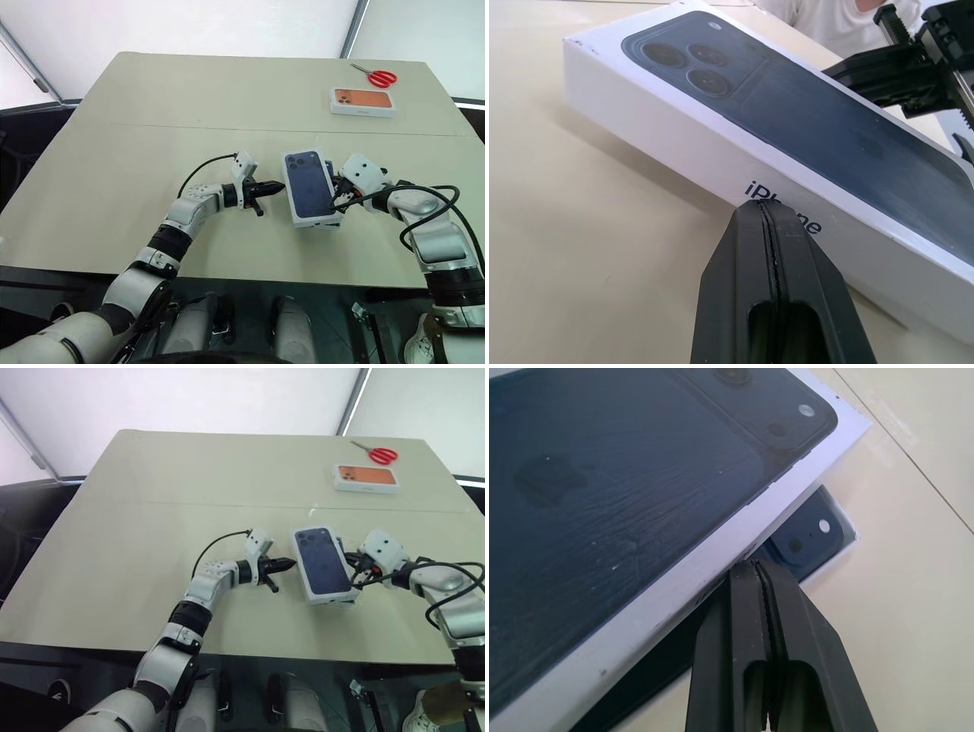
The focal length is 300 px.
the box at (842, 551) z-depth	14.6cm
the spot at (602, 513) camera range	7.8cm
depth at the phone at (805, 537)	13.7cm
